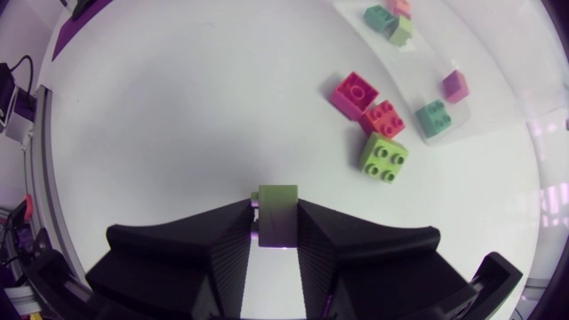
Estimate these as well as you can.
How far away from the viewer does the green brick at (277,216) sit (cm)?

About 8.7 centimetres.

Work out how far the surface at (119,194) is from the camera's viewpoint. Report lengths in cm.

The depth is 15.4 centimetres.

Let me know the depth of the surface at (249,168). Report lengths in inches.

Its depth is about 6.5 inches.

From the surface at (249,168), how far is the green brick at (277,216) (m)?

About 0.081 metres apart.

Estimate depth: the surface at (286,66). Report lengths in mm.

That's 191 millimetres.

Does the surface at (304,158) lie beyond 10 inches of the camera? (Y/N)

N.

